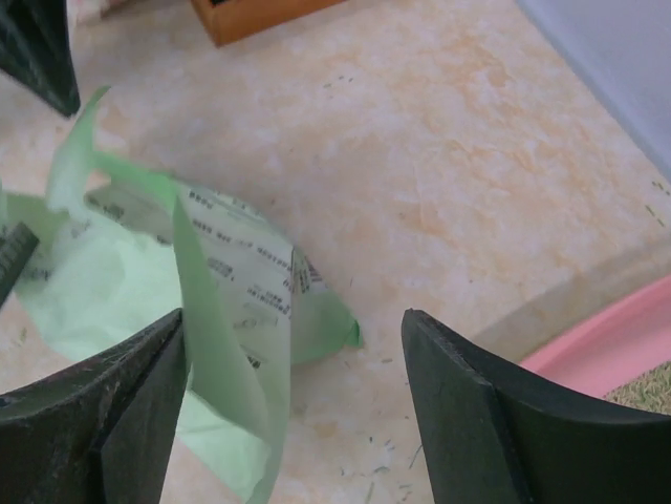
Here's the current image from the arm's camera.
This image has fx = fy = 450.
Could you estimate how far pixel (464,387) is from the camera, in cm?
approx. 9.5 cm
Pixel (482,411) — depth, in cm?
approx. 8.6 cm
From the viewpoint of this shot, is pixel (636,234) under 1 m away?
yes
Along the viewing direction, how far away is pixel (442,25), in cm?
approx. 51.4 cm
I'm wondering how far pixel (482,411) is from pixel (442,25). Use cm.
approx. 52.2 cm
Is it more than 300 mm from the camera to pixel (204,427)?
no
